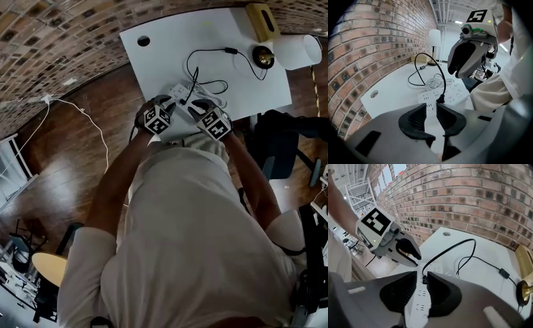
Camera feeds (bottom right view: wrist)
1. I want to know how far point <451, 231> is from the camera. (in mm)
About 458 millimetres
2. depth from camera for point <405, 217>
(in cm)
About 71.9 centimetres
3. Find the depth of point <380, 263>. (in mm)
About 1107 millimetres
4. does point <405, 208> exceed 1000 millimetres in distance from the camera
No
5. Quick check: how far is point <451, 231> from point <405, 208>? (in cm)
About 59.8 centimetres
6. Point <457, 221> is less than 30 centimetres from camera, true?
No
